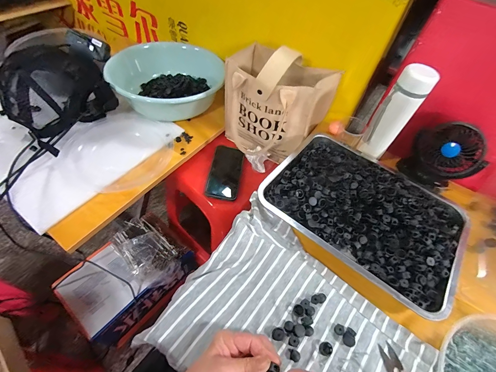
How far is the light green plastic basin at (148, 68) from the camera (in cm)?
68.6
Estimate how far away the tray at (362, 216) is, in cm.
48.0
